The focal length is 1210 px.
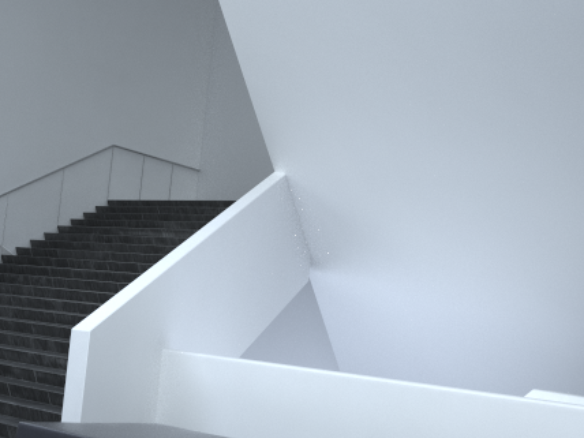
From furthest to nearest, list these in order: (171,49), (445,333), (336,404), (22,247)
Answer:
(171,49), (22,247), (445,333), (336,404)

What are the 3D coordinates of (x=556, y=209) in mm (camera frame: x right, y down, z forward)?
(3010, -112, 13952)

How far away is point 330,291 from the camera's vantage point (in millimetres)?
19939

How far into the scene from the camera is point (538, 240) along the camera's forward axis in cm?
1467

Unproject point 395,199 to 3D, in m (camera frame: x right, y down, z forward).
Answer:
(1.38, -0.26, 16.30)

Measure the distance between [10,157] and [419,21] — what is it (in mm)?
10359

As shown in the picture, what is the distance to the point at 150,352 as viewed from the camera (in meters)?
13.9

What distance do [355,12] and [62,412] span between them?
5.54m

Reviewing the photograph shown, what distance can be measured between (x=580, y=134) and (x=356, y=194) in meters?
4.77

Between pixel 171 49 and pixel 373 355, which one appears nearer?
pixel 373 355

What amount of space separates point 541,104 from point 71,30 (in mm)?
12167

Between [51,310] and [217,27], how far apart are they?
36.9 feet

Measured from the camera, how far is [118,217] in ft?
73.9

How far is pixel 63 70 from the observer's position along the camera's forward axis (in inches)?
884

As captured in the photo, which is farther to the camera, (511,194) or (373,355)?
(373,355)

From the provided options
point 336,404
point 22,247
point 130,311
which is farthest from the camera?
point 22,247

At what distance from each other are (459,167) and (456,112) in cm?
99

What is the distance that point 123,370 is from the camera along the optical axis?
13215mm

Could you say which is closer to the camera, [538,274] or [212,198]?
[538,274]

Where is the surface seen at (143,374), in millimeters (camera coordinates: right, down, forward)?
(-1683, 1764, 13730)

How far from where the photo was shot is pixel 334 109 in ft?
51.4

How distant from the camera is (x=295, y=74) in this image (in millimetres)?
15700

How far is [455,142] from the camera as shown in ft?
47.1
